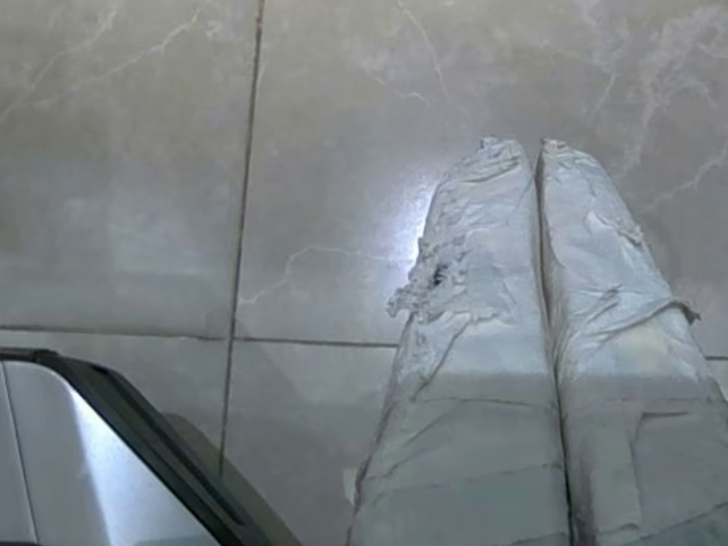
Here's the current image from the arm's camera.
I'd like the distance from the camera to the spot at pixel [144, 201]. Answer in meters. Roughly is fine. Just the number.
0.68
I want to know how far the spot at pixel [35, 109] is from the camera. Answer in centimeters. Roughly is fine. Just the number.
70
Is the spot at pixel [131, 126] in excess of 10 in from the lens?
yes
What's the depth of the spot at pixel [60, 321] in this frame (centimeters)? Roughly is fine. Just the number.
68
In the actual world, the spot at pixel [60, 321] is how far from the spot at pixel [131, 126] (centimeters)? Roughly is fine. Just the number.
16
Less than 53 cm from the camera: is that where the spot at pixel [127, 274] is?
no
